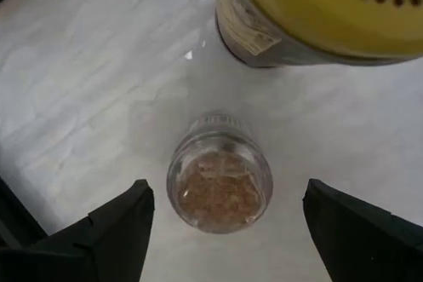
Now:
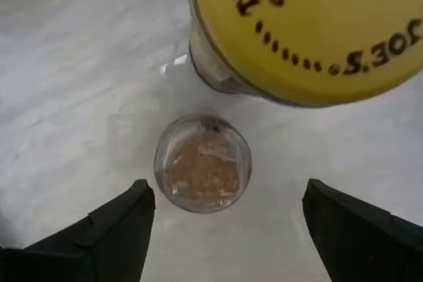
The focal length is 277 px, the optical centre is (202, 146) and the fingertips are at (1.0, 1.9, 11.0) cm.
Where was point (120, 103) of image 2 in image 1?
[150, 98]
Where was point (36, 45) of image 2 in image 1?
[61, 50]
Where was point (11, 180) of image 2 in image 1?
[60, 188]
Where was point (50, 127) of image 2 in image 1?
[87, 131]
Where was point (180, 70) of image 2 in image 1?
[209, 51]
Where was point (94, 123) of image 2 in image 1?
[126, 122]
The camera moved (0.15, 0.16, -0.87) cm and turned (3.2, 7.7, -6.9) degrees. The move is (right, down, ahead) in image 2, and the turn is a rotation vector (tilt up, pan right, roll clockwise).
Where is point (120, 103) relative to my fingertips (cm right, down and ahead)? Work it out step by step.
Match in image 1: (150, 98)
Lens distortion: small
Corrected for the turn = (150, 98) rotated by (-3.2, -7.7, 6.9) degrees = (116, 104)
Disparity in x = 116 - 120 = -4 px, too small to triangulate
Depth ≈ 14.6 cm
Right of the camera = (x - centre x) * depth / focal length = (120 - 202) * 14.6 / 277 = -4.3 cm
Down from the camera = (y - centre y) * depth / focal length = (103 - 146) * 14.6 / 277 = -2.3 cm
From the fingertips = (right, down, depth) - fingertips = (-4.3, -2.3, 14.6) - (1.0, 1.9, 11.0) = (-5.3, -4.2, 3.6) cm
If I closed now, would that point be between the fingertips? no
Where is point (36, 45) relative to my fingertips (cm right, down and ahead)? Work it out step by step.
Match in image 1: (61, 50)
Lens distortion: small
Corrected for the turn = (61, 50) rotated by (-3.2, -7.7, 6.9) degrees = (27, 41)
Disparity in x = 27 - 36 = -9 px, too small to triangulate
Depth ≈ 13.7 cm
Right of the camera = (x - centre x) * depth / focal length = (36 - 202) * 13.7 / 277 = -8.2 cm
Down from the camera = (y - centre y) * depth / focal length = (45 - 146) * 13.7 / 277 = -5.0 cm
From the fingertips = (right, down, depth) - fingertips = (-8.2, -5.0, 13.7) - (1.0, 1.9, 11.0) = (-9.2, -6.9, 2.7) cm
If I closed now, would that point be between the fingertips? no
